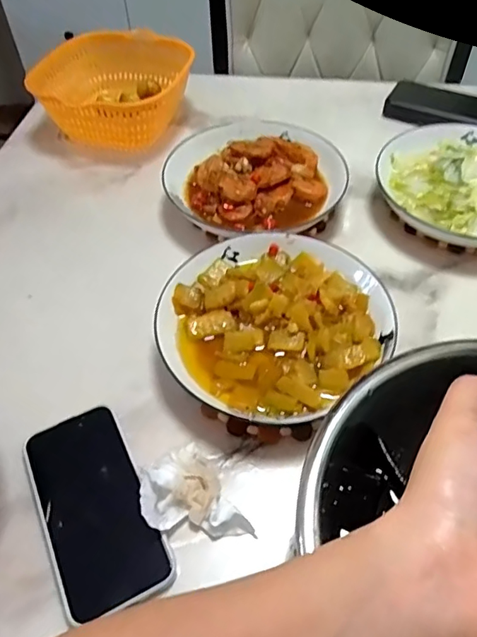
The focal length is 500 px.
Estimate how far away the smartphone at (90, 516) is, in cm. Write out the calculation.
Opposite edges: (54, 425), (126, 606)
Physical span across the line of sight ≈ 14.0 cm
Span in pixels = sqrt((126 - 54)^2 + (606 - 425)^2) = 195 px
Depth = focal length * physical span / span in pixels = 500 * 14.0 / 195 = 35.9 cm
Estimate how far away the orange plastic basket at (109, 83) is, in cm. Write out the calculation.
Opposite edges: (24, 86), (186, 86)
Physical span across the line of sight ≈ 22.1 cm
Span in pixels = 186 - 24 = 162 px
Depth = focal length * physical span / span in pixels = 500 * 22.1 / 162 = 68.2 cm
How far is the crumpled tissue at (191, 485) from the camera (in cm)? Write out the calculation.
Opposite edges: (145, 520), (249, 520)
Physical span across the line of sight ≈ 7.3 cm
Span in pixels = 249 - 145 = 104 px
Depth = focal length * physical span / span in pixels = 500 * 7.3 / 104 = 35.1 cm
